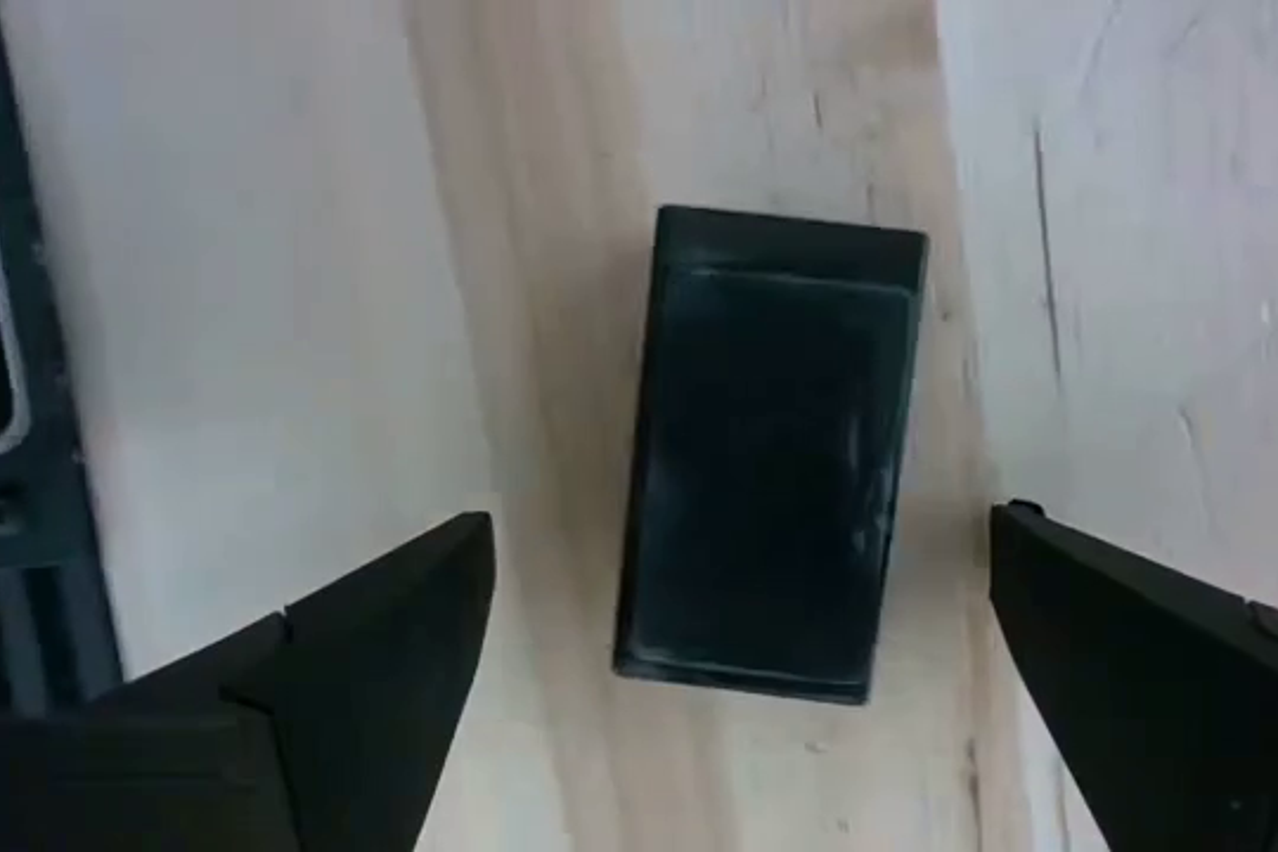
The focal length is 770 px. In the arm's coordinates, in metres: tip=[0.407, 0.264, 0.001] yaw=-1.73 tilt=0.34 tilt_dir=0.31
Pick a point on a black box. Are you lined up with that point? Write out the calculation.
Black box: at (767, 450)
Where the gripper would land: (762, 549)
Gap right in the image: about 0.002 m
Gap up in the image: about 0.014 m
Image right, in the arm's axes = (cos(yaw), sin(yaw)) = (cos(-1.73), sin(-1.73)) = (-0.159, -0.987)
Image up, in the arm's axes = (-sin(yaw), cos(yaw)) = (0.987, -0.159)
Move = gap right * image right + gap up * image up = 0.002 * (-0.159, -0.987) + 0.014 * (0.987, -0.159) = (0.013, -0.004) m
New position = tip + move = (0.407, 0.264) + (0.013, -0.004) = (0.420, 0.260) m
Length of the move = sqrt(0.013^2 + (-0.004)^2) = 0.014 m
Lined up (within 0.02 m)? 0.014 < 0.02, so yes
